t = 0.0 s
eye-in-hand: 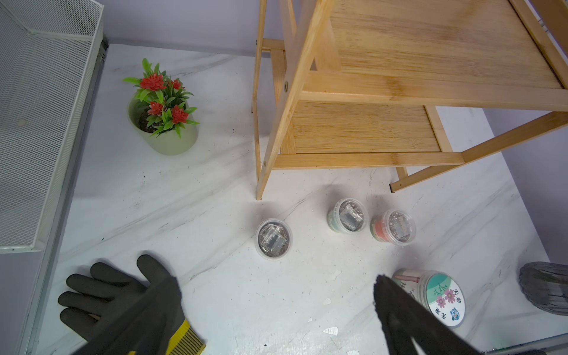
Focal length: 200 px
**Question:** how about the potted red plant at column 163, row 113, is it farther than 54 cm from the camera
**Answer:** No.

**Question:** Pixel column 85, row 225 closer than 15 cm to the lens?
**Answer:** No.

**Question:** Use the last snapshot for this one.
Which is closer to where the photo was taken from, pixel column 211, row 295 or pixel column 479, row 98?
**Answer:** Pixel column 479, row 98.

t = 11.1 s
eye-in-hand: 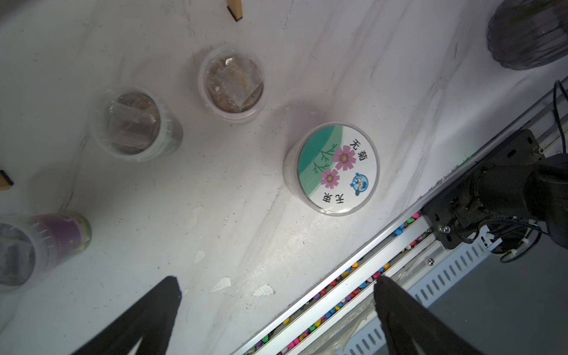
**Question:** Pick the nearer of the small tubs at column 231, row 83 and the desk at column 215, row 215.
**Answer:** The small tubs.

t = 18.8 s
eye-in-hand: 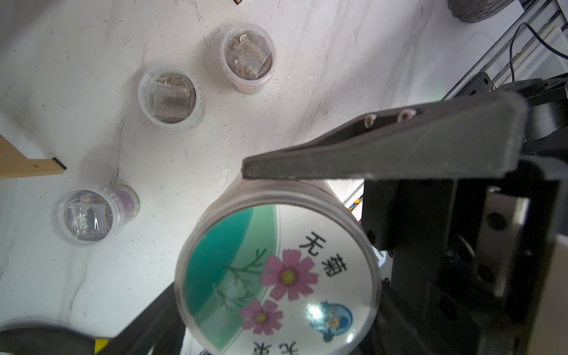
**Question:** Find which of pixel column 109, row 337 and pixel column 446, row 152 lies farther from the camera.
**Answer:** Pixel column 109, row 337.

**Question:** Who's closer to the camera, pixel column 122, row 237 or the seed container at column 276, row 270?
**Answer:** The seed container at column 276, row 270.

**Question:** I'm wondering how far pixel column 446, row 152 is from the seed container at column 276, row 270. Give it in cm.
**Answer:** ~6.6 cm.

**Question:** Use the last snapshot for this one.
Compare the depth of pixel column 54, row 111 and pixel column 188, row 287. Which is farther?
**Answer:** Pixel column 54, row 111.

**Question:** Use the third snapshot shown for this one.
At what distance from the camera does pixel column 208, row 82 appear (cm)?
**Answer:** ~29.9 cm.

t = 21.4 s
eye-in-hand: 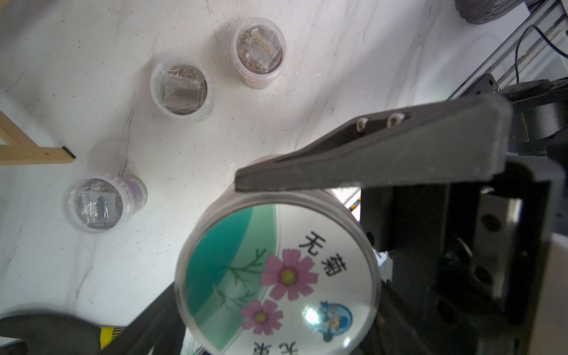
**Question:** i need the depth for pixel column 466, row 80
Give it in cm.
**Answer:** ~36.9 cm.

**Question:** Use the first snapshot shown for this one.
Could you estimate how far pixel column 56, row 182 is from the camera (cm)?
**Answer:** ~22.8 cm.

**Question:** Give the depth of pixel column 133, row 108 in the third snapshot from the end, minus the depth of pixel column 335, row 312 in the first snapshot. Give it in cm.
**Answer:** -19.9 cm.

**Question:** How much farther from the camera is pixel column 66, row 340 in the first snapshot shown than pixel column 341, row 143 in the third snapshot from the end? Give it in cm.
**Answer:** 12.7 cm.

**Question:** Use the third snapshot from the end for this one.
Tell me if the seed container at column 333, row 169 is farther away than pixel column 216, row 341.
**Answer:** No.

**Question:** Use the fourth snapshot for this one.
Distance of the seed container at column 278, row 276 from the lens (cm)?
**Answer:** ~7.6 cm.

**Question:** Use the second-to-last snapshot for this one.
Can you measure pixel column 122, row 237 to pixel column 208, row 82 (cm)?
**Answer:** ~24.9 cm.

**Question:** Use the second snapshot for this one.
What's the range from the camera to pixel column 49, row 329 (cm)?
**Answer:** ~24.6 cm.

